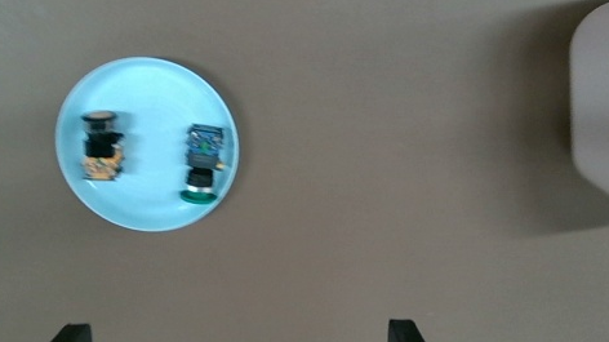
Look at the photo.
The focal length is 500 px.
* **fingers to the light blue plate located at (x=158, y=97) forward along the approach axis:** 35.8cm
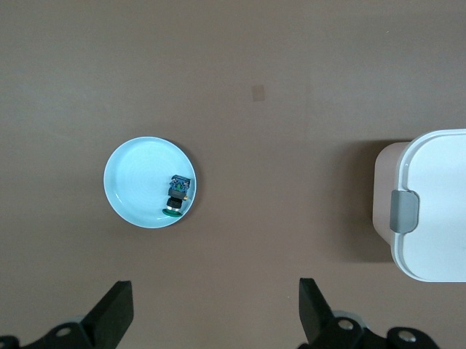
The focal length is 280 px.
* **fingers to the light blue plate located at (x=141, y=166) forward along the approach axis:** 40.6cm
